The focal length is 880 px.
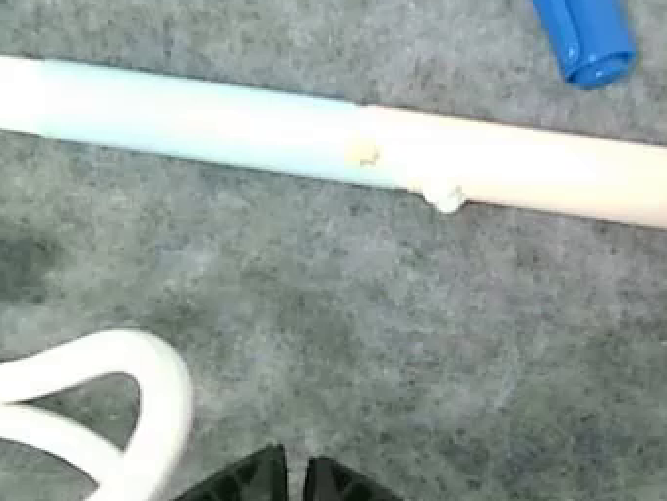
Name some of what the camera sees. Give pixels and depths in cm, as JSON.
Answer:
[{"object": "pastel pen", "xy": [404, 156], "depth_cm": 13.9}]

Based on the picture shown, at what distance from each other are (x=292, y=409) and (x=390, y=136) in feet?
0.15

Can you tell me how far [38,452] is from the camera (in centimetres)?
14.5

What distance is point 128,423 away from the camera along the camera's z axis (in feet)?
0.47

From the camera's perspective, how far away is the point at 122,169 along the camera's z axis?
0.494ft

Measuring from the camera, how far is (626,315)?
0.465ft

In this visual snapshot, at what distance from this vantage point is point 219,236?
0.15 m

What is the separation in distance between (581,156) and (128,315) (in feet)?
0.25

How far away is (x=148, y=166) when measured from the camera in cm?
15.1

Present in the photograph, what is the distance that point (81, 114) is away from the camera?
5.71 inches

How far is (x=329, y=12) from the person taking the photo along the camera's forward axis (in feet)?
0.49

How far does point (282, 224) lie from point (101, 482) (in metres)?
0.05

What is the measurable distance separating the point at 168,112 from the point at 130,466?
0.181ft

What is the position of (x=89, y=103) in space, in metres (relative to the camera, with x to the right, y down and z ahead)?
(-0.038, -0.023, 0.144)

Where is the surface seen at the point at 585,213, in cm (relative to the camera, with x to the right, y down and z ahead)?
(4.0, -0.6, 14.0)
